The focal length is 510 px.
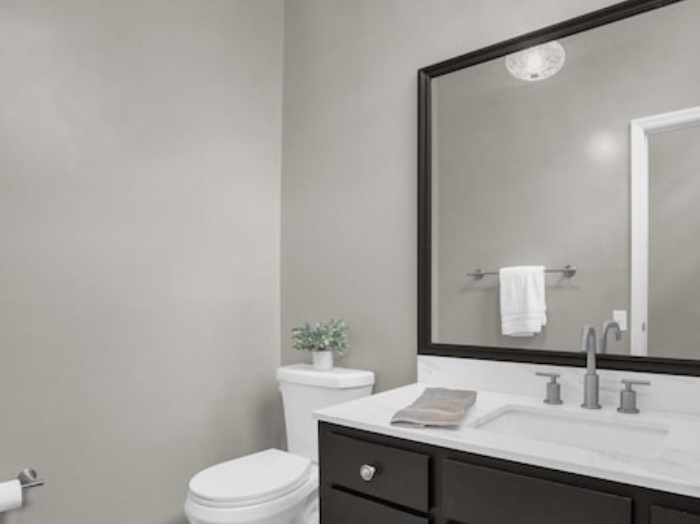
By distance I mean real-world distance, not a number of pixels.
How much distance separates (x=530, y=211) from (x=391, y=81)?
33.1 inches

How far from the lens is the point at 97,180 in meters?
1.98

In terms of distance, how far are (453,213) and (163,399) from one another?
1367 mm

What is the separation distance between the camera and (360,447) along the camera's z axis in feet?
4.31

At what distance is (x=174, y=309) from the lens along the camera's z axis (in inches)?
85.0

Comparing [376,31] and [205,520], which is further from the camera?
[376,31]

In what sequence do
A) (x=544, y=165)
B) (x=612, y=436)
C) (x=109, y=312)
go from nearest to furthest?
(x=612, y=436) < (x=544, y=165) < (x=109, y=312)

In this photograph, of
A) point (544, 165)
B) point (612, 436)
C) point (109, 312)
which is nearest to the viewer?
point (612, 436)

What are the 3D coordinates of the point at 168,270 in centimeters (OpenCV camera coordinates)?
(-73, 4, 215)

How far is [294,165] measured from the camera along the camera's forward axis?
98.0 inches

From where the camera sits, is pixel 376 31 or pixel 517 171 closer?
pixel 517 171

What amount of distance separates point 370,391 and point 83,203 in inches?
50.1

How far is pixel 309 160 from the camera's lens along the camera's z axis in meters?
2.41

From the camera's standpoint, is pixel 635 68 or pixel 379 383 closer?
pixel 635 68

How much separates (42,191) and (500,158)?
5.11 ft

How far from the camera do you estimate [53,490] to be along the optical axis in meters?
1.83

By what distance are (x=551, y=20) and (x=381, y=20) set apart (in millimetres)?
747

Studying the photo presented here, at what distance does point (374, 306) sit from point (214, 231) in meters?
0.77

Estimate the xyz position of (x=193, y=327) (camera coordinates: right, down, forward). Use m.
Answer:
(-0.65, 0.28, 2.21)

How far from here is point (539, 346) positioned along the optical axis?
5.19 ft

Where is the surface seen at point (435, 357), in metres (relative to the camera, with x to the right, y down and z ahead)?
(0.32, 0.35, 1.84)

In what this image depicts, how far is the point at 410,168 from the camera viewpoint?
201 centimetres

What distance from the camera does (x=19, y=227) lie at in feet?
5.90
